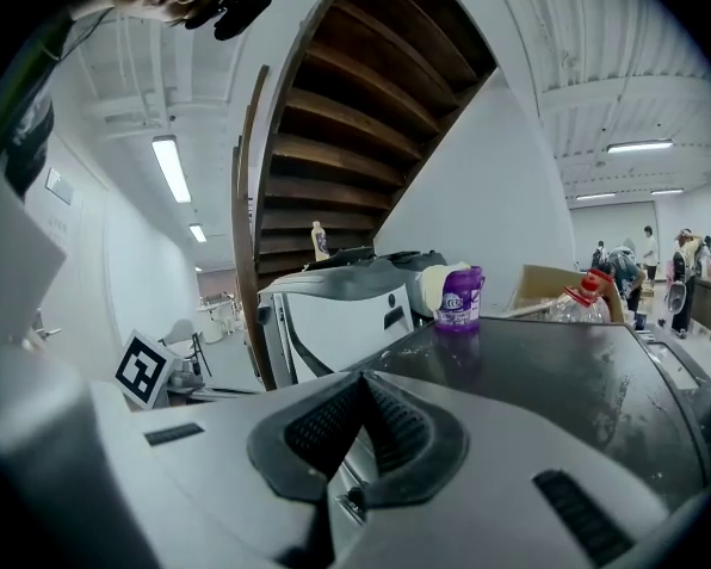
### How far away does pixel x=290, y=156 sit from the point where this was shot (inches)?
35.5 in

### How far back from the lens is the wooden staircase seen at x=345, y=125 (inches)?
34.8 in

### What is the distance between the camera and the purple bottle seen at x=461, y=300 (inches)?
17.0 in

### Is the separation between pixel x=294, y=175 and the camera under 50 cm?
No

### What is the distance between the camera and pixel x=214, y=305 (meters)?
3.546 m

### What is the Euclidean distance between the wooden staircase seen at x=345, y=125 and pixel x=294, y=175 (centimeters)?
47.8 cm

